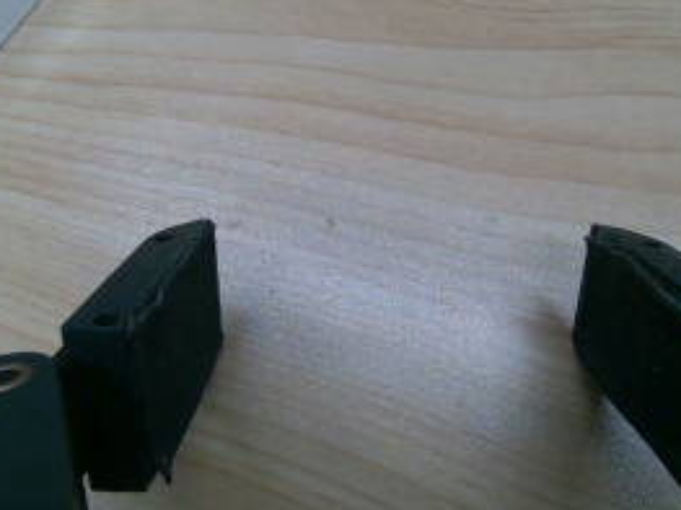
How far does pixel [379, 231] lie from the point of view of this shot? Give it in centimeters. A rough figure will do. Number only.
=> 12
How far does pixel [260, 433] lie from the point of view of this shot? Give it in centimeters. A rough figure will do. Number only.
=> 10
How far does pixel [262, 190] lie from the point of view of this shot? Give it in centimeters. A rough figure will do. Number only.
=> 12
